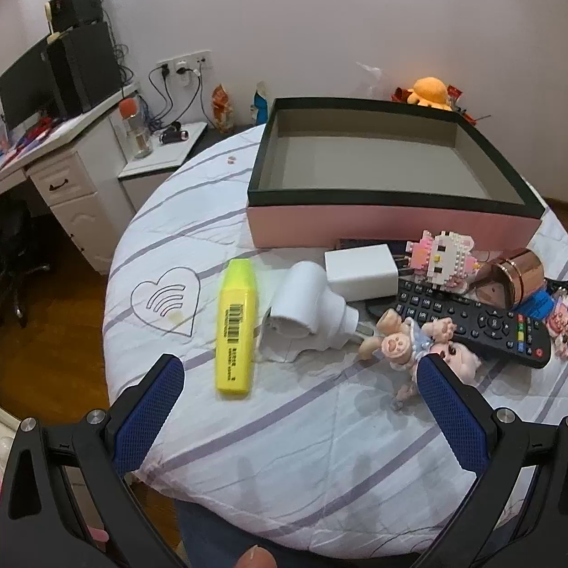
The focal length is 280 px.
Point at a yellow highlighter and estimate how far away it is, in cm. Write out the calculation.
Position in the image: (237, 302)
Edge pixels: (217, 325), (254, 327)
Apparent span = sqrt((254 - 217)^2 + (327 - 325)^2) = 37 px
Actual span: about 2.5 cm
Depth = focal length * actual span / apparent span = 280 * 2.5 / 37 = 18.9 cm
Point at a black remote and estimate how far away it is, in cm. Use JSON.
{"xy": [491, 332], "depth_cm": 15.6}
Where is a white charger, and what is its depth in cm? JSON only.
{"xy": [364, 272], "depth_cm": 18.7}
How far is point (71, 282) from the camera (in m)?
1.14
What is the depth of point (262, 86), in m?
0.92
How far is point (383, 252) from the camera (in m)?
0.20
